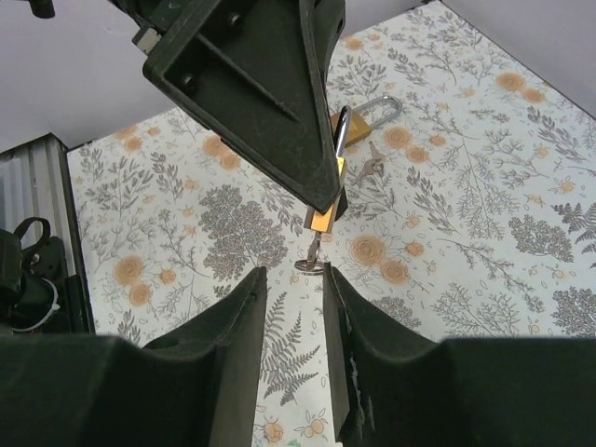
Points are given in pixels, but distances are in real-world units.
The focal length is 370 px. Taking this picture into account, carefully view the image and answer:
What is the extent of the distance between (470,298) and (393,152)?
21.9 centimetres

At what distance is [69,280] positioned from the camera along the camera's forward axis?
47.1 cm

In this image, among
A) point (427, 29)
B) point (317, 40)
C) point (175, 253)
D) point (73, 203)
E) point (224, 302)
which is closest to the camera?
point (224, 302)

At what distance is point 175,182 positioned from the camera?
20.83 inches

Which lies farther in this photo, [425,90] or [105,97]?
[105,97]

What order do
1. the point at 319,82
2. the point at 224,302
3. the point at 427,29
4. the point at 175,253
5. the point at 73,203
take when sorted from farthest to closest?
the point at 427,29
the point at 73,203
the point at 175,253
the point at 319,82
the point at 224,302

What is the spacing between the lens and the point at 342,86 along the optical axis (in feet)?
1.910

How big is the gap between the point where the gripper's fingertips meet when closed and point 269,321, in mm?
279

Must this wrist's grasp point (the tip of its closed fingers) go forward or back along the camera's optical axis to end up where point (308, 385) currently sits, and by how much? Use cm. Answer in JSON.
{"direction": "forward", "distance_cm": 22.6}

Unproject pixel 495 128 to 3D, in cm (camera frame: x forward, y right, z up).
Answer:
(50.4, 27.5, 13.7)

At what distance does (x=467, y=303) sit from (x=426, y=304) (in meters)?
0.043

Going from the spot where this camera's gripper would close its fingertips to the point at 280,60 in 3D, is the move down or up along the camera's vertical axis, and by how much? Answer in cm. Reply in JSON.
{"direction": "up", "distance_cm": 8.3}

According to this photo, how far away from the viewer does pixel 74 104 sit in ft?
1.916

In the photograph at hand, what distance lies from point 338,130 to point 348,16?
62.6 centimetres

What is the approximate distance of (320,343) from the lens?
1.293 feet

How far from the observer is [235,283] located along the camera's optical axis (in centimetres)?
44.1

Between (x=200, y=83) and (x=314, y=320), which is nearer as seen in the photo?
(x=200, y=83)

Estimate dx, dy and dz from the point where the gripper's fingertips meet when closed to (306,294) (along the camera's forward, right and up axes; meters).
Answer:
(0.273, 0.011, -0.058)

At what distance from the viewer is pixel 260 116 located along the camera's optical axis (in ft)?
0.464

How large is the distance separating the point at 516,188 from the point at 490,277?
0.426ft

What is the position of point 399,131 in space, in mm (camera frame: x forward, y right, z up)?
(523, 144, 137)

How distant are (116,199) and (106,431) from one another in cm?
55.4

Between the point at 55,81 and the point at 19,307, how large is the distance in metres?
0.346

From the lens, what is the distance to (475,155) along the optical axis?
0.487 m

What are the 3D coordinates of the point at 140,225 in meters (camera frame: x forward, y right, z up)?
(0.499, -0.216, 0.002)

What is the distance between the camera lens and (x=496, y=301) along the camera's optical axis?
15.46 inches

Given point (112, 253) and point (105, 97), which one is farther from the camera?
point (105, 97)
